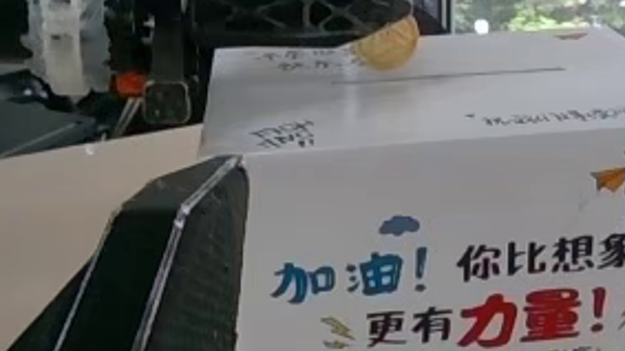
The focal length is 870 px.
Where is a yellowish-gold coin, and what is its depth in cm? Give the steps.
Location: (389, 45)
Edges: (360, 63), (417, 34)
Apparent size = √((417 − 360)² + (63 − 34)²) = 64 px
Physical size ≈ 2.3 cm
Distance = focal length × physical size ÷ apparent size = 870 × 2.3 ÷ 64 = 31.3 cm
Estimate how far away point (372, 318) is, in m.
0.263
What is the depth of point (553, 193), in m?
0.257
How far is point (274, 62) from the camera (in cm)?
32.3
